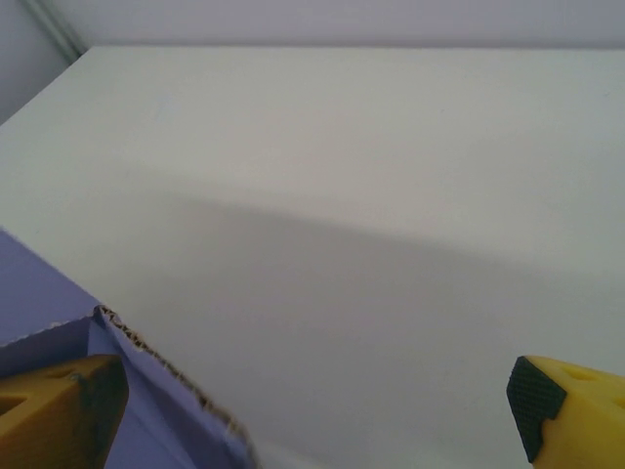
Between the spot at pixel (296,375) and the spot at pixel (468,191), what's closest to the camera? Tell me briefly.

Should be the spot at pixel (296,375).

Report the depth value at the spot at pixel (22,62). Answer in a sentence.

That's 58.3 cm.

Determine the distance from the spot at pixel (94,218) to the spot at pixel (468,191). Answer in a sentence.

It comes to 35.6 cm.

What is the Euclidean distance between the spot at pixel (22,62) and the spot at pixel (116,163)? Tell me briefly.

roughly 32.7 cm

I'm trying to figure out if the spot at pixel (94,218) or the spot at pixel (447,250) is closer to the camera. Which? Answer in a sentence.

It's the spot at pixel (447,250).

What distance separates the spot at pixel (116,163) from the camera? Tell me briefly.

Looks like 43.3 cm.

How far off is the spot at pixel (345,93) from whoever took this picture? Answer in a sentence.

It's roughly 41.5 cm from the lens.

Length of the straight line joining the spot at pixel (296,375) and the spot at pixel (447,250)? Answer in a sentence.

The distance is about 13.8 cm.

